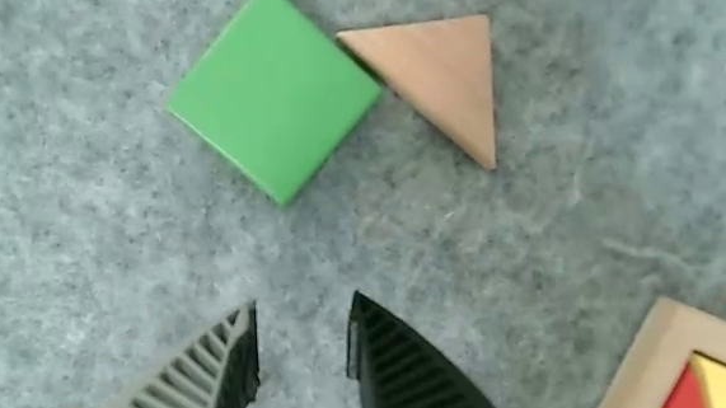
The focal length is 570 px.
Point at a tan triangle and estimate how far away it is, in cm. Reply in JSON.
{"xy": [436, 62], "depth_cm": 13.0}
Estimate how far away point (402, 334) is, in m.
0.12
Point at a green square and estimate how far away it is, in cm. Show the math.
Position in the image: (275, 94)
Edge pixels: (214, 42), (335, 146)
Size in pixels = sqrt((335 - 214)^2 + (146 - 42)^2) = 160 px
Actual size ≈ 3.4 cm
Distance from the camera = focal length * actual size / size in pixels = 570 * 3.4 / 160 = 12.1 cm
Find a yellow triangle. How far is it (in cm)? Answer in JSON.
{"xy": [712, 374], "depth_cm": 14.8}
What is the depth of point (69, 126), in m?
0.14
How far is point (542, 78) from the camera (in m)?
0.14
